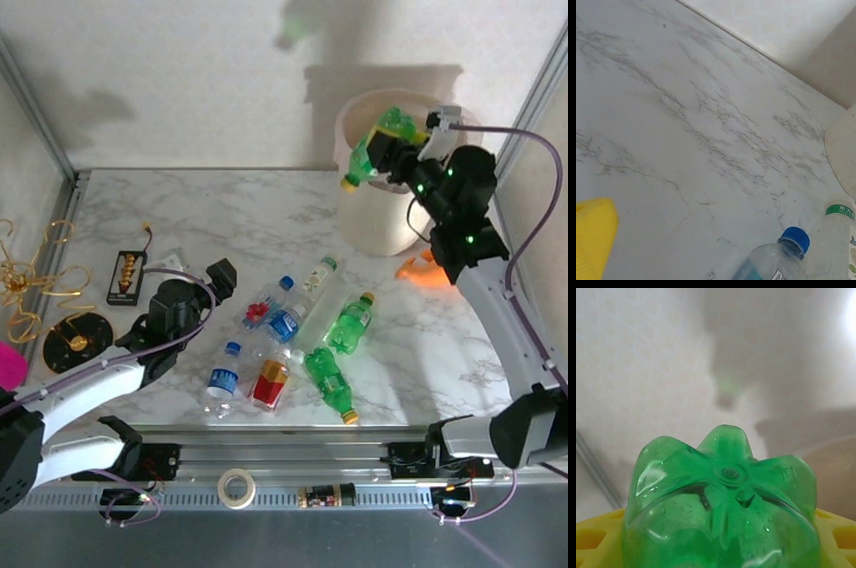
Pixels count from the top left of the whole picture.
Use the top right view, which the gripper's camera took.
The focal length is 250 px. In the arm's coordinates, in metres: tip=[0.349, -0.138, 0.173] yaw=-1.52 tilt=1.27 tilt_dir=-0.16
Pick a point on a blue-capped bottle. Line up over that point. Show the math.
Blue-capped bottle: pixel (779, 263)
Spot straight below the gripper: (628, 276)
Gap right in the image ≈ 0.114 m
Gap up in the image ≈ 0.016 m
Image right, in the arm's axes = (cos(yaw), sin(yaw)) = (cos(-1.52), sin(-1.52)) = (0.051, -0.999)
Image up, in the arm's axes = (-sin(yaw), cos(yaw)) = (0.999, 0.051)
Move = gap right * image right + gap up * image up = 0.114 * (0.051, -0.999) + 0.016 * (0.999, 0.051) = (0.022, -0.113) m
New position = tip + move = (0.349, -0.138) + (0.022, -0.113) = (0.371, -0.251) m
Length of the move = sqrt(0.022^2 + (-0.113)^2) = 0.115 m
Lined up to begin with (within 0.02 m)? 0.115 >= 0.02, so no
